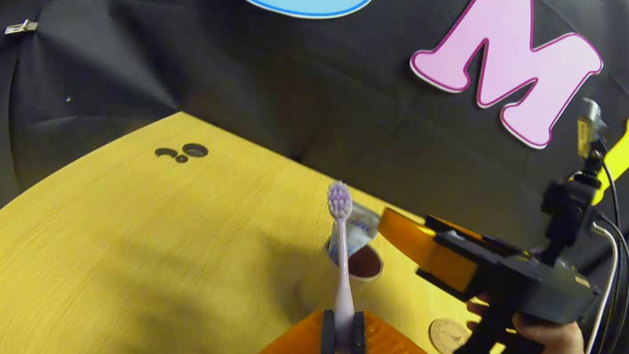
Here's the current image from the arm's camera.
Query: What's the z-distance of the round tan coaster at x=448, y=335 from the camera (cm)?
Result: Roughly 34.3 centimeters.
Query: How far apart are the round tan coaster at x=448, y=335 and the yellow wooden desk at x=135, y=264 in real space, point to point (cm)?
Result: Roughly 45.8 centimeters.
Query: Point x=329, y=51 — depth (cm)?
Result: Roughly 45.1 centimeters.
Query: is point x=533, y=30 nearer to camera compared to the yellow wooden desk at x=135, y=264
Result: No.
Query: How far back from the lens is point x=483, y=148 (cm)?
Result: Roughly 50.1 centimeters.
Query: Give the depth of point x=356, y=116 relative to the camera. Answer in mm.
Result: Roughly 528 millimeters.
